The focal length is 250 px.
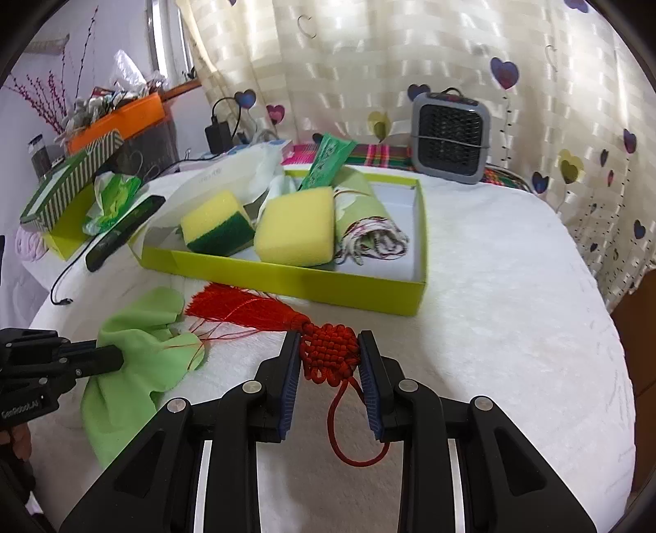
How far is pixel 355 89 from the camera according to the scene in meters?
0.383

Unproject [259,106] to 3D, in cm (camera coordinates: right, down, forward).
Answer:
(-13.9, -35.0, 42.8)

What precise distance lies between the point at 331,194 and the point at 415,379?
0.134 meters

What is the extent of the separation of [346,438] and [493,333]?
122 mm

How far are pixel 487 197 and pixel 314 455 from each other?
337mm

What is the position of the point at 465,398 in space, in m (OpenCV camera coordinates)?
(0.083, 0.073, 0.120)

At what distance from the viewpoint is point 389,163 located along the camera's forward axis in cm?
39.1

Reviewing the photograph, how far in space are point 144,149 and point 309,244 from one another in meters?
0.613

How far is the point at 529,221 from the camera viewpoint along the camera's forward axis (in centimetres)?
23.2

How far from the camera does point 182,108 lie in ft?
1.537

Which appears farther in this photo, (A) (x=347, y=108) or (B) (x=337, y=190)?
(A) (x=347, y=108)

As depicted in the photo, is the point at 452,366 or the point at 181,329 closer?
the point at 452,366

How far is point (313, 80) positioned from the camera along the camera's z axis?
1.216 ft

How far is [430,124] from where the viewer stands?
28.8 centimetres

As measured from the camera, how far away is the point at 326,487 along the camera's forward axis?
95mm

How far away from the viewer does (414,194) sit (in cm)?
23.9

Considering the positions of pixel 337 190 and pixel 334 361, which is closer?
pixel 334 361

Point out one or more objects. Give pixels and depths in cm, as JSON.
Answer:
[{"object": "red tassel", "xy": [328, 349], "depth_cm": 11.3}, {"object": "small grey heater", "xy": [451, 135], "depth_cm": 28.4}, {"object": "green sachet", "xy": [328, 160], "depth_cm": 20.1}, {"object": "lime-green box", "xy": [287, 279], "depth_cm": 16.5}, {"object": "rolled cloth", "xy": [369, 230], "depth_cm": 16.4}]
